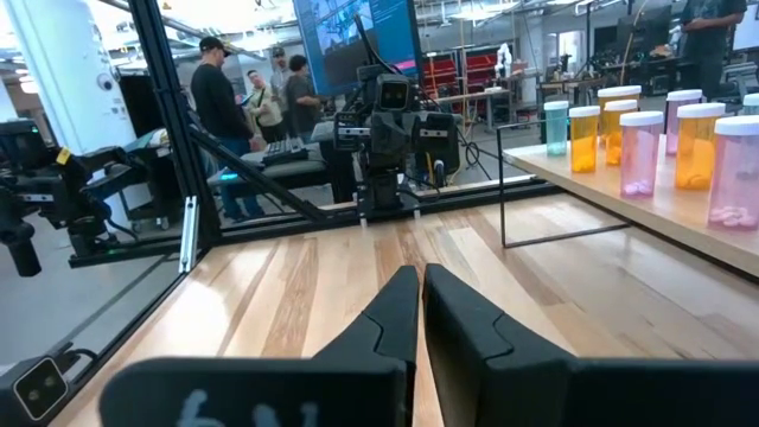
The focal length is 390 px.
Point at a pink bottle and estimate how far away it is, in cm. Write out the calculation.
Position in the image: (733, 201)
Edges: (733, 118), (733, 229)
Size in pixels = 229 - 118 = 111 px
Physical size ≈ 9.2 cm
Distance = focal length × physical size / size in pixels = 390 × 9.2 / 111 = 32.3 cm
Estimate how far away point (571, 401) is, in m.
0.037
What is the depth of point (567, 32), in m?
3.889
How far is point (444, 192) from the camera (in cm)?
79.3
